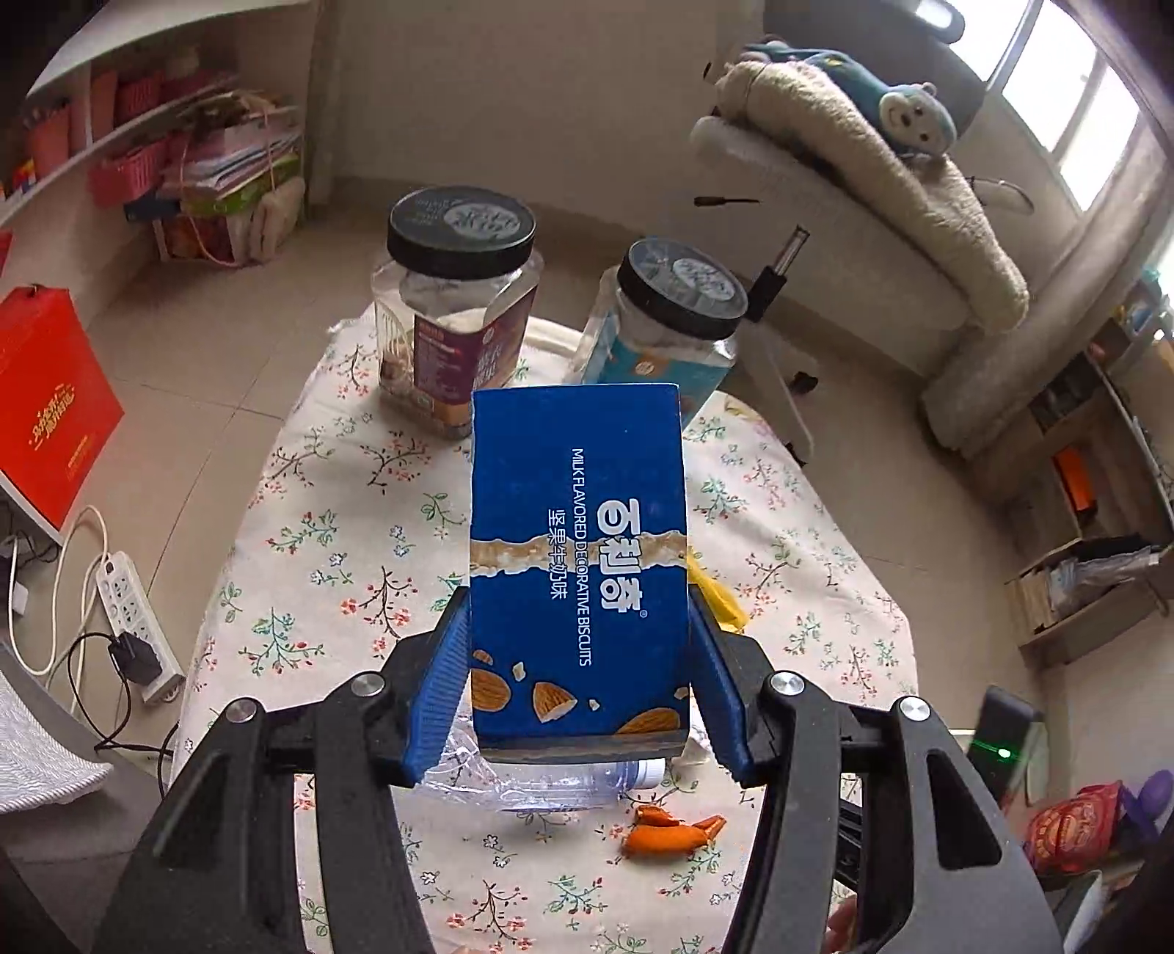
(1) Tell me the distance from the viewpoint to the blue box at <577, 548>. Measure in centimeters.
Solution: 10.7
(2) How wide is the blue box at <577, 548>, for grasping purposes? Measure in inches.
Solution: 2.0
